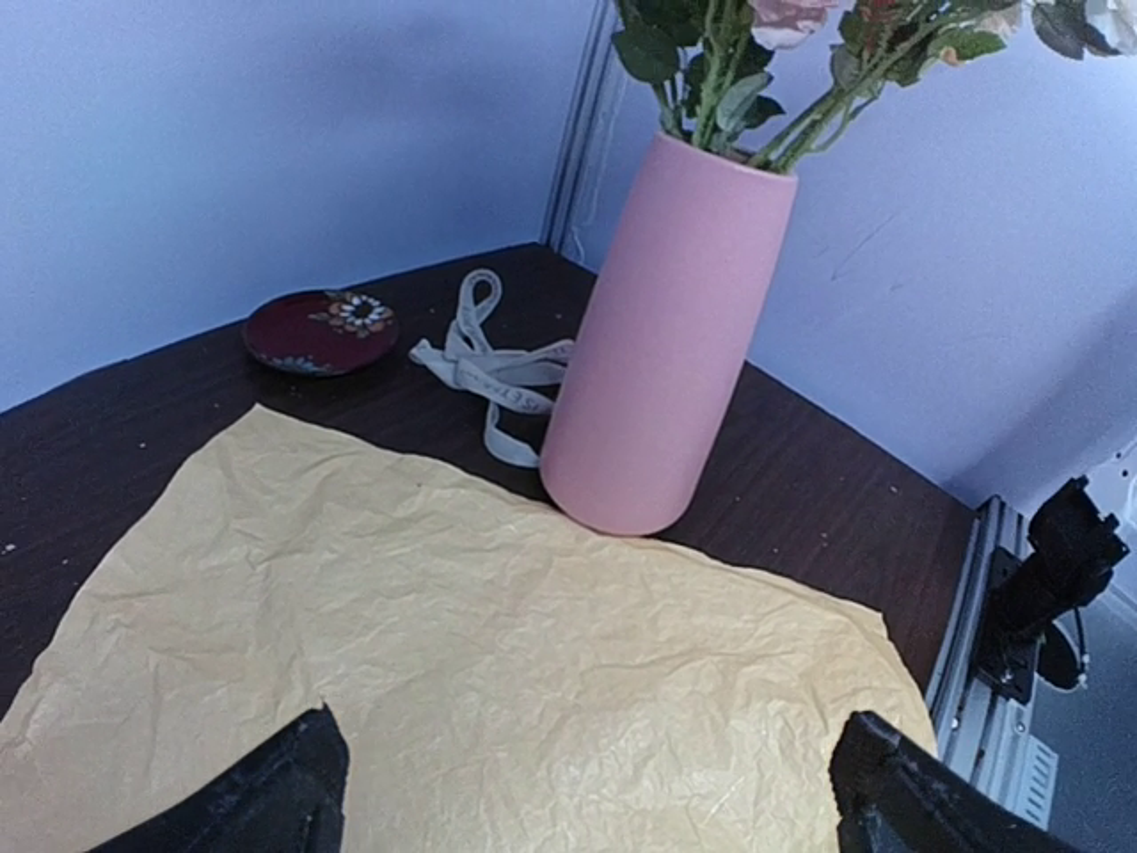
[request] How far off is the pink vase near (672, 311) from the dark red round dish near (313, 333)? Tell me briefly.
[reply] I get 38.3cm.
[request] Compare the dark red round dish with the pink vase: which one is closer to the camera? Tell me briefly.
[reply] Pretty sure it's the pink vase.
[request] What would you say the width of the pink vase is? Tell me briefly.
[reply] About 10.3cm.
